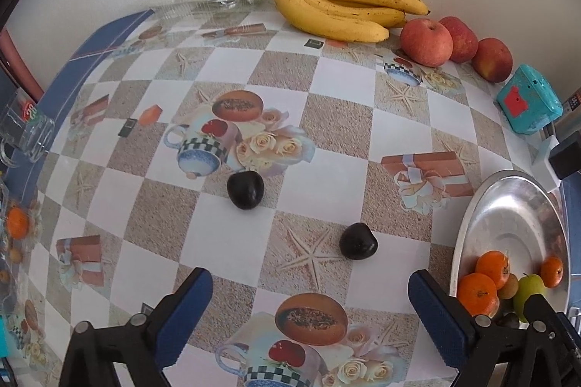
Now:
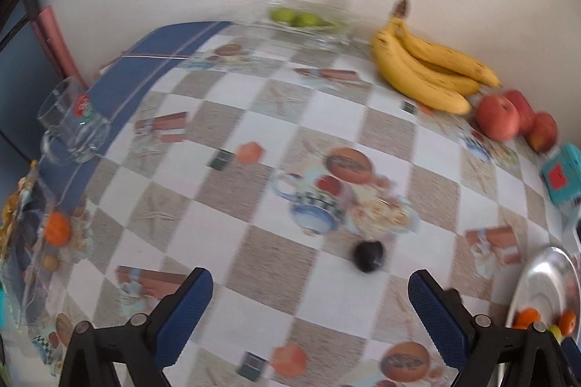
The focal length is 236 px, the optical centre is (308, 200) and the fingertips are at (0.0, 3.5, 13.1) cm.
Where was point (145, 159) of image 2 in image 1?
[76, 144]
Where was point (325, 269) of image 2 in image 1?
[205, 210]
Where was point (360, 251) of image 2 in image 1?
[233, 184]
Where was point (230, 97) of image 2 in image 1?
[141, 72]
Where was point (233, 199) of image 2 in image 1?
[134, 158]
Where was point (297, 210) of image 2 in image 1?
[182, 156]
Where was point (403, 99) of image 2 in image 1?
[310, 37]
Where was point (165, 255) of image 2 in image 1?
[85, 220]
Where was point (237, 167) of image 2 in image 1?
[139, 130]
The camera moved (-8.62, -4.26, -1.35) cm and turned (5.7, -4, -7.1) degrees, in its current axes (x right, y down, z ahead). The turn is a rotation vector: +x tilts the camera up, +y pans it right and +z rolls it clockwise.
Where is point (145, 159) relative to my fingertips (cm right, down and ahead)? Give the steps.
In image 1: (76, 144)
Lens distortion: too large to triangulate
Depth ≈ 23.2 cm
Right of the camera ≈ -19.7 cm
Down from the camera ≈ -4.9 cm
Offset = (right, down, depth) − fingertips = (-19.7, -4.9, 23.2) − (0.0, 3.5, 13.1) = (-19.7, -8.4, 10.1) cm
Between the fingers? no
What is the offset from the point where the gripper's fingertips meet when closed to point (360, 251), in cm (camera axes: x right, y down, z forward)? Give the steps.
In image 1: (233, 184)
Lens distortion: small
Corrected for the turn = (233, 184) rotated by (-5.7, 4, 7.1) degrees = (252, 200)
Parallax in x = 252 − 360 = -108 px
Pixels from centre = 252 − 308 = -56 px
Depth = (focal length × move right − pixels from centre × move ahead) ÷ parallax = (236 × (-8.62) − (-56) × (-1.35)) ÷ (-108) = (-2034.32 − 75.6) ÷ (-108) = -2109.92 ÷ (-108) = 19.5 cm
Right of the camera ≈ 4.5 cm
Down from the camera ≈ 4.4 cm
Offset = (right, down, depth) − fingertips = (4.5, 4.4, 19.5) − (0.0, 3.5, 13.1) = (4.5, 0.9, 6.4) cm
Between the fingers? no
